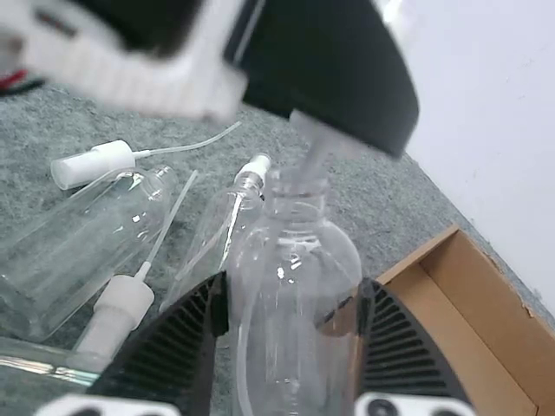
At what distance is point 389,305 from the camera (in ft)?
0.36

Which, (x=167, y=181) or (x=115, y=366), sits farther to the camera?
(x=167, y=181)

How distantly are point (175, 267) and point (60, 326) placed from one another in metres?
0.07

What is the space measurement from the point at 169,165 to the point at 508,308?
0.906 ft

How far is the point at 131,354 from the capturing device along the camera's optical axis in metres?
0.09

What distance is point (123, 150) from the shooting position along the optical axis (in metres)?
0.24

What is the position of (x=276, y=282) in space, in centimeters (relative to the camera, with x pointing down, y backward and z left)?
(2.2, -11.6, 0.3)

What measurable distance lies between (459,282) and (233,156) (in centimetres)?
21.1

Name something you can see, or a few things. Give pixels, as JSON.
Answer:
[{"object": "clear bottle", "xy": [290, 261]}]

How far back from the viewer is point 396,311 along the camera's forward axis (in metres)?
0.11

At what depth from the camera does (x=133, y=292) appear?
0.622 feet

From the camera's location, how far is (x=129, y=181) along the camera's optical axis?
9.56 inches

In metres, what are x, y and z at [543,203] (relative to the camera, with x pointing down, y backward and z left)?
(-0.006, -0.404, -0.265)

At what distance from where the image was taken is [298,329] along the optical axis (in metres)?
0.12

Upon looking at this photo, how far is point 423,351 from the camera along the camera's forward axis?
3.51 inches

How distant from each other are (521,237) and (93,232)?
412mm

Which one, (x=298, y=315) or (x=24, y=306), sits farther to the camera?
(x=24, y=306)

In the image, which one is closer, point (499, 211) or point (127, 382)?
point (127, 382)
